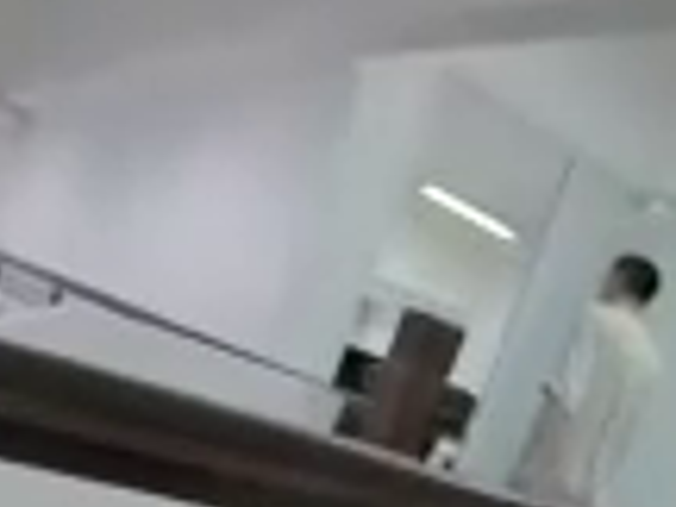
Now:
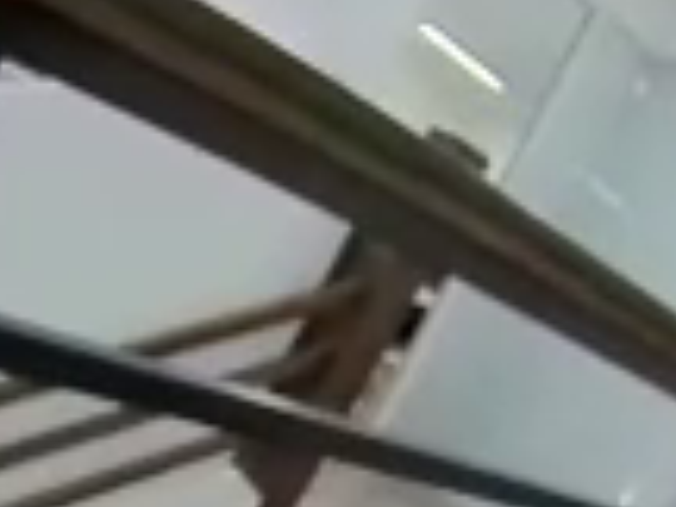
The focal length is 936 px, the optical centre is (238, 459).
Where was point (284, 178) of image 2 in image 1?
[109, 476]
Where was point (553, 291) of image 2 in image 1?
out of view
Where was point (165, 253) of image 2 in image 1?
hidden
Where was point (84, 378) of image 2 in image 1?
out of view
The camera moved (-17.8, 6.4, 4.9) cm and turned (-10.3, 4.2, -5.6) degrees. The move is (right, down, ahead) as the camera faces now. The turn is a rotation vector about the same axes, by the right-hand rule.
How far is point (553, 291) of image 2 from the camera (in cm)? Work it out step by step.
Match in image 1: out of view, so can't triangulate
Estimated depth ≈ 76.9 cm
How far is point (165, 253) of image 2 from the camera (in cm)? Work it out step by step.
Match in image 1: hidden, so can't triangulate
Estimated depth ≈ 227.6 cm
